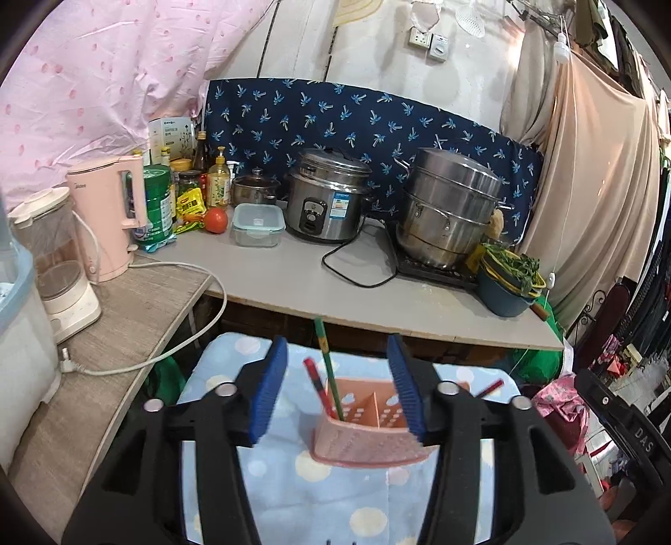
distance from camera to the green chopstick at (329,365): 26.1 cm
depth at the blue dotted cloth at (294,482): 25.6 cm
distance camera to the lidded box at (258,224): 66.1 cm
farther from viewpoint the steel steamer pot at (449,210) vs the spot at (442,144): The spot at (442,144)
the pink perforated utensil holder at (369,436) depth value: 23.2 cm
depth excess of the rice cooker at (327,197) over the spot at (391,403): 39.8 cm
lens-to-grey counter at (294,281) distance: 59.8 cm
